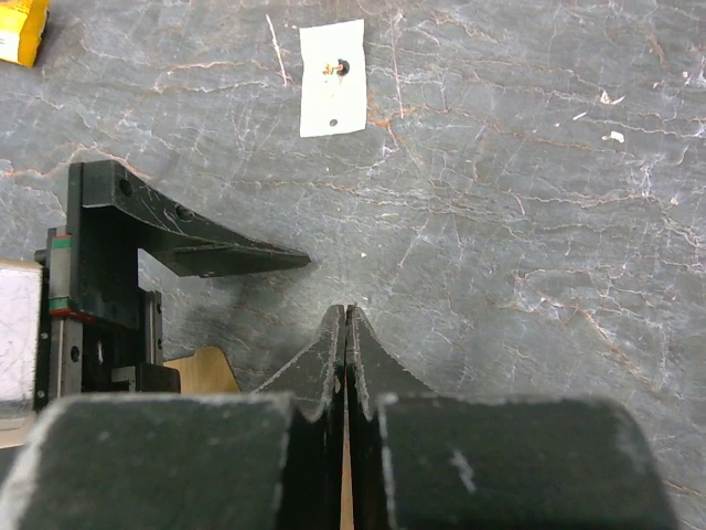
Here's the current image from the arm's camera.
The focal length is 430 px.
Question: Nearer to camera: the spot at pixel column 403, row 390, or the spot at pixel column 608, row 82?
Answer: the spot at pixel column 403, row 390

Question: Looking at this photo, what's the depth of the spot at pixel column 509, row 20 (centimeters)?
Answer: roughly 27.3 cm

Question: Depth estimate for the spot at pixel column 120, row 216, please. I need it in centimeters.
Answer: roughly 17.6 cm

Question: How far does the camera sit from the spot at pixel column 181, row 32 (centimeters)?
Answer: roughly 33.9 cm

